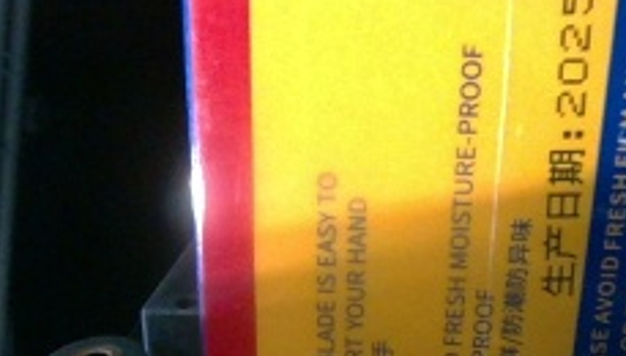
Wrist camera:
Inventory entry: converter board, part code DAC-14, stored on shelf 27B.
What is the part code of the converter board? The converter board's part code is DAC-14.
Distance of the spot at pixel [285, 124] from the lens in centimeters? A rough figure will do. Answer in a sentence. Measured from the camera, the spot at pixel [285, 124] is 6 cm away.
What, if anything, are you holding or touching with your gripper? A printed package is right in front of me, but I can't tell whether my gripper is touching it.
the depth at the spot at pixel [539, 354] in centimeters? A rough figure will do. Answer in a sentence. Along the camera's viewing axis, the spot at pixel [539, 354] is 7 cm out.
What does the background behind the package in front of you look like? Very dark, almost black
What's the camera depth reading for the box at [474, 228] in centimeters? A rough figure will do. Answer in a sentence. Seen from the camera, the box at [474, 228] lies at a depth of 6 cm.
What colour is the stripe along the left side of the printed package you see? Red
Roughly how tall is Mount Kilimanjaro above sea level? About 5,895 metres
